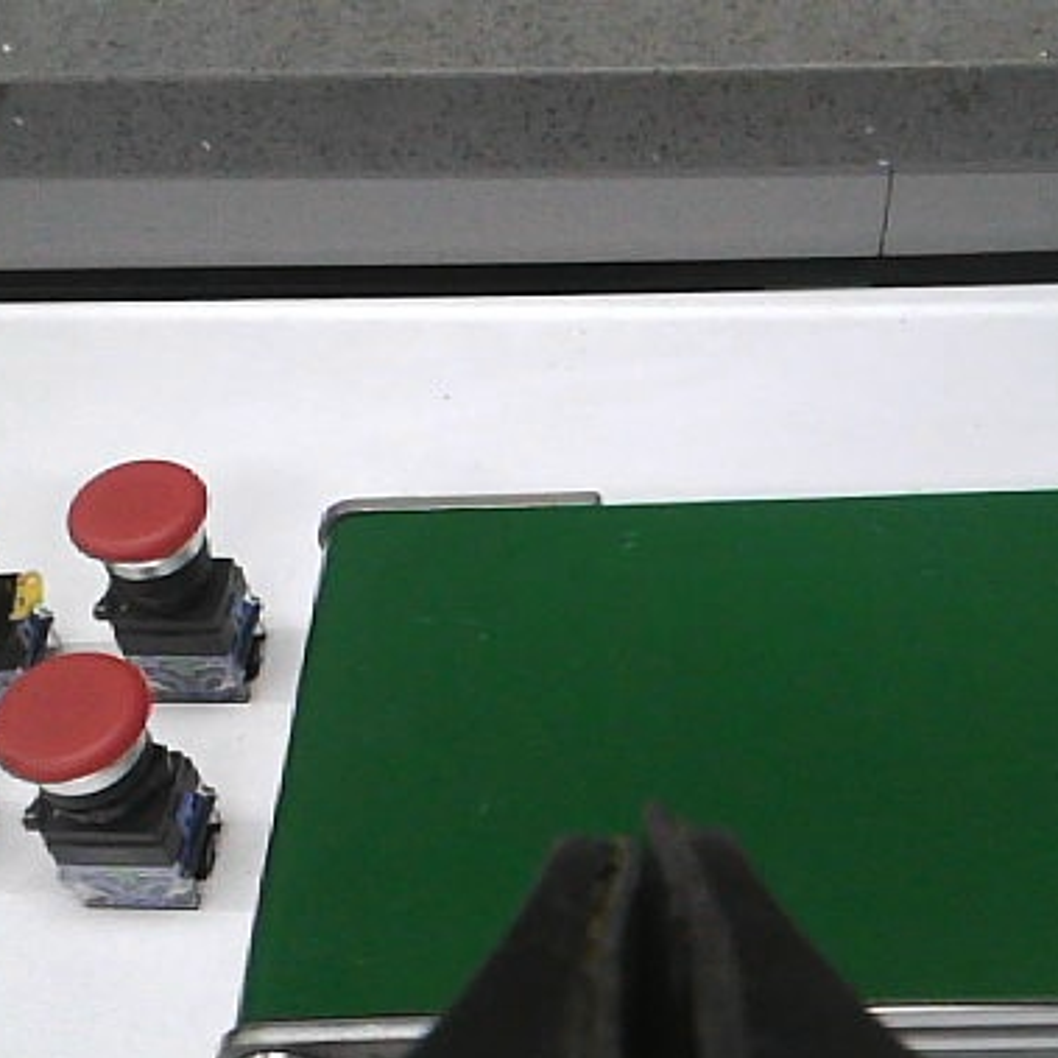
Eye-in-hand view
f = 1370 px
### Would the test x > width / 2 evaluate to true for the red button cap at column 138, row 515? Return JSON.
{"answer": "no"}

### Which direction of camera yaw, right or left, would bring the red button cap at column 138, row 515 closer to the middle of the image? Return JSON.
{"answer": "left"}

